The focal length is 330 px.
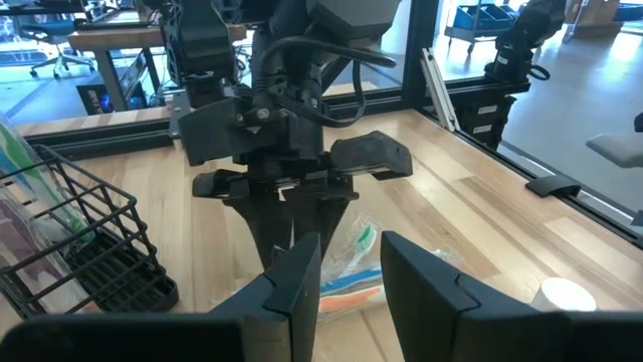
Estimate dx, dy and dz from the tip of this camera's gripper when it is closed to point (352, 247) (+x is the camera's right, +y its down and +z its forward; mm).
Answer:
(17, 41, 197)

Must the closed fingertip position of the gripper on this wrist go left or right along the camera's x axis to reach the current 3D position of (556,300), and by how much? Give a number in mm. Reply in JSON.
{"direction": "right", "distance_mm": 100}

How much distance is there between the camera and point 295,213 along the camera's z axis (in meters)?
0.227

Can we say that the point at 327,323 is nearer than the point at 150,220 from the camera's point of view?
Yes

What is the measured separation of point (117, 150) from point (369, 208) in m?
0.380

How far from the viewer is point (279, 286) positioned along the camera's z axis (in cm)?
6.8

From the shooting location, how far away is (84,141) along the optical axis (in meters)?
0.485

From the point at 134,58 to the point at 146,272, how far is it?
2404 mm

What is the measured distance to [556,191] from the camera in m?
0.371

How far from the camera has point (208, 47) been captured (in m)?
0.432

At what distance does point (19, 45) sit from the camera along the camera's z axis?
3.101 m

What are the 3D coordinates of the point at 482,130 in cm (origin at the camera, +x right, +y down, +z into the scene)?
(33.0, -11.2, 67.1)

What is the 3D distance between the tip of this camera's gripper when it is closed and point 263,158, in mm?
134

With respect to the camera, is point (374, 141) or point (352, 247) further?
point (352, 247)

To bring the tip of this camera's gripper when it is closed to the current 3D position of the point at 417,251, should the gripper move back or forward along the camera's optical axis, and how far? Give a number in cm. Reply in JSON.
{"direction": "back", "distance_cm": 2.2}

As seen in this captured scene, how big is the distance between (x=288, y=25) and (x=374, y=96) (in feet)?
1.388

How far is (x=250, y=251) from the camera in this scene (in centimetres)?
30.7

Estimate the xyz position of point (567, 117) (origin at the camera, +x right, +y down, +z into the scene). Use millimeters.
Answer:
(1917, -527, 2531)

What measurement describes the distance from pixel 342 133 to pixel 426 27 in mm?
223

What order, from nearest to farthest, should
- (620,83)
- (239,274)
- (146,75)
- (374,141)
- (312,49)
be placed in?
1. (374,141)
2. (312,49)
3. (239,274)
4. (146,75)
5. (620,83)

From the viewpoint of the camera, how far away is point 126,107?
1.622m

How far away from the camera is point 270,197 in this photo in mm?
259

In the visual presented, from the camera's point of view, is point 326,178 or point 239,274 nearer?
point 326,178

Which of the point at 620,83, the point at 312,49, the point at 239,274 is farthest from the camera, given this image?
the point at 620,83

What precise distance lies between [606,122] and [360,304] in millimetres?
3074

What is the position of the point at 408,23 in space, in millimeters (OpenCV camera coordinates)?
(143, -270, 544)

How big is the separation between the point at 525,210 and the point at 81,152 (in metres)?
0.584
